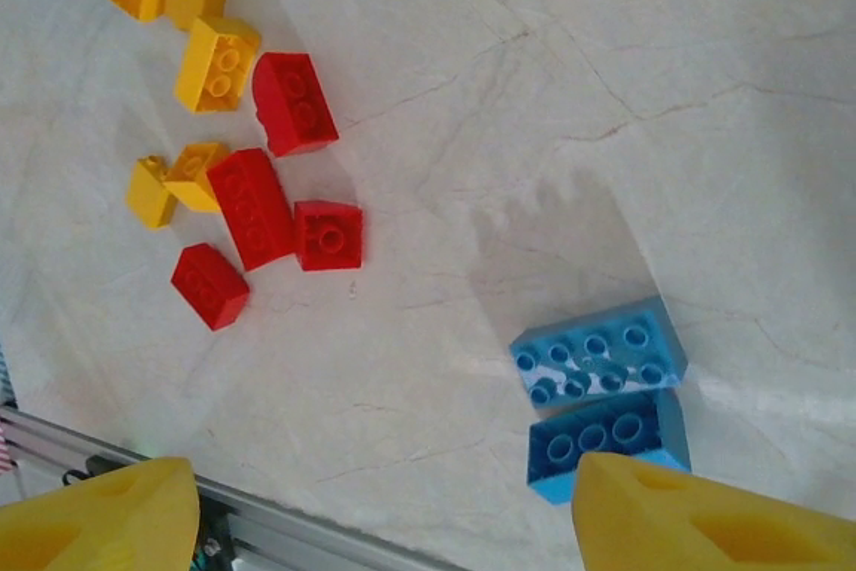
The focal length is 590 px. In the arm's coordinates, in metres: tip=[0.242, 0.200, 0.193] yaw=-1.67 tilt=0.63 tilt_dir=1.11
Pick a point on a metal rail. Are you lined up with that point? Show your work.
Metal rail: pixel (351, 561)
Going straight down, the gripper lands at: (630, 257)
Gap right in the picture ≈ -0.157 m
Gap up in the picture ≈ -0.231 m
Picture right, in the arm's axes = (cos(yaw), sin(yaw)) = (cos(-1.67), sin(-1.67)) = (-0.099, -0.995)
Picture up, in the arm's axes = (-sin(yaw), cos(yaw)) = (0.995, -0.099)
Move = gap right · picture right + gap up · picture up = -0.157 · (-0.099, -0.995) + (-0.231) · (0.995, -0.099) = (-0.214, 0.179) m
New position = tip + move = (0.242, 0.200) + (-0.214, 0.179) = (0.028, 0.379) m
Distance to move = √((-0.214)² + 0.179²) = 0.279 m
Lined up (within 0.02 m)? 0.279 ≥ 0.02, so no
